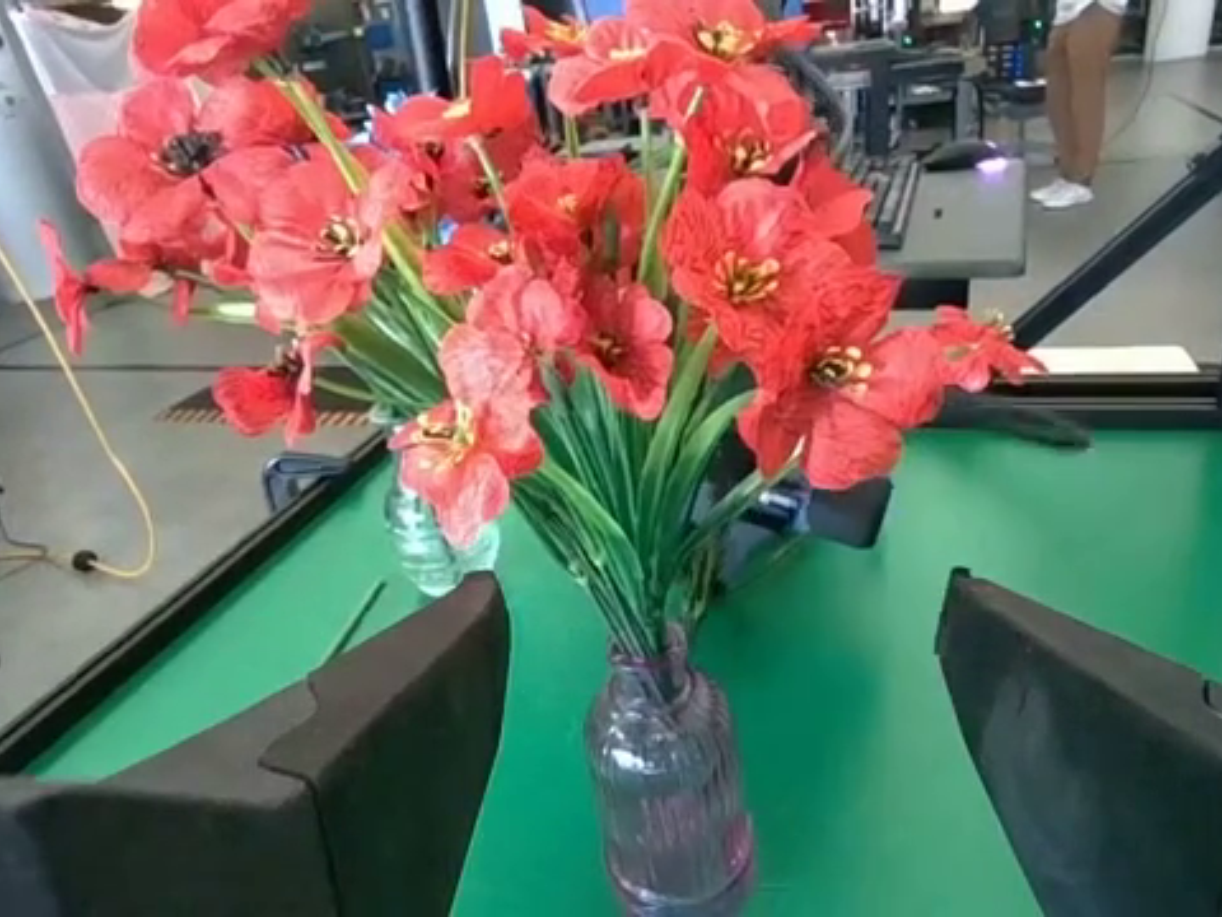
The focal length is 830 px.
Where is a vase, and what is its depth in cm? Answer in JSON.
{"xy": [660, 742], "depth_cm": 29.6}
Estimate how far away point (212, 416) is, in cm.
324.7
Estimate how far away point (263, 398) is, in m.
0.188
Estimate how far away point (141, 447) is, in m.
3.078
